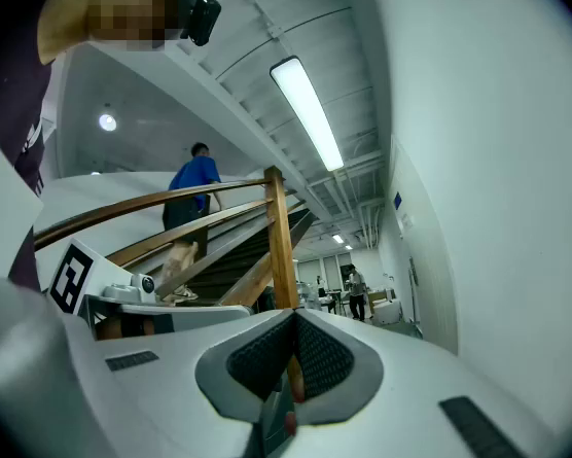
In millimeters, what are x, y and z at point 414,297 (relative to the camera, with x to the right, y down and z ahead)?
(1755, 964, 1630)

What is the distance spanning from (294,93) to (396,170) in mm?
1217

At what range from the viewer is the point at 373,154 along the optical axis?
1.57 meters

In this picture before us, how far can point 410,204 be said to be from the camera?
118.5 centimetres

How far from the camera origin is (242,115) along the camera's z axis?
3.802 ft

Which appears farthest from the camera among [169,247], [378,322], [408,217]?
[378,322]

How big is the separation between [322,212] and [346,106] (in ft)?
6.56

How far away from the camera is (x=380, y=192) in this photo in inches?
102.54

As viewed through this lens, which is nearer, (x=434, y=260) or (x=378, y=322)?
(x=434, y=260)

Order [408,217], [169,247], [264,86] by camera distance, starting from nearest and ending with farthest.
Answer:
1. [264,86]
2. [408,217]
3. [169,247]

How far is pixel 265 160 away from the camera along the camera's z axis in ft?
5.26

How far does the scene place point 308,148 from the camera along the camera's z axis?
178.3 cm

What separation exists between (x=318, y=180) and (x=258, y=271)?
1499 millimetres

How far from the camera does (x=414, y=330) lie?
5.568ft

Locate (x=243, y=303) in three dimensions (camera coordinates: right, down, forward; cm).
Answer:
(-29.6, 50.6, 98.8)

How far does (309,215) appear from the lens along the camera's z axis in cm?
276.7

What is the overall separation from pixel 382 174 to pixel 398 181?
82.3 cm

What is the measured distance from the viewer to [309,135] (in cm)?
121.9

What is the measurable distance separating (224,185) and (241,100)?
2.890 ft

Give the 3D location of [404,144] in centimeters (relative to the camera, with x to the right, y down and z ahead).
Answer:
(92.8, -67.2, 93.1)

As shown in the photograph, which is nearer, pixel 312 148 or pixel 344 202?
pixel 312 148

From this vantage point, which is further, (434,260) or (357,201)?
(357,201)

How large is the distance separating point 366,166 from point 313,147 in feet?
2.45
